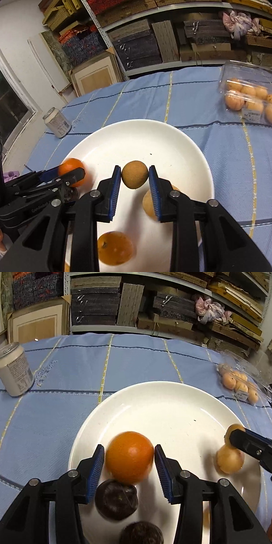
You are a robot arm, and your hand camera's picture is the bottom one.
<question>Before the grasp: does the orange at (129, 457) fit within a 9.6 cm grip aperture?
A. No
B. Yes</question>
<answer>B. Yes</answer>
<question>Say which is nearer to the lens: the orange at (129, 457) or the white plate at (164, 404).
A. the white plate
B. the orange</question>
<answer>B. the orange</answer>
